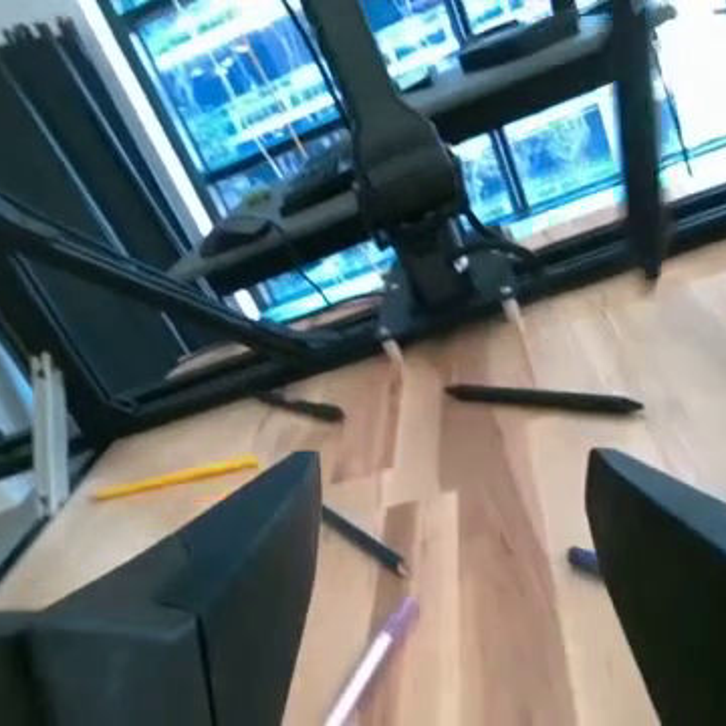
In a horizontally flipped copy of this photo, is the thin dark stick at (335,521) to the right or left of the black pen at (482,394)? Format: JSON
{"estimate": "right"}
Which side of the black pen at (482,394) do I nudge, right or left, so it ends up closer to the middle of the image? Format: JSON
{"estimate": "right"}
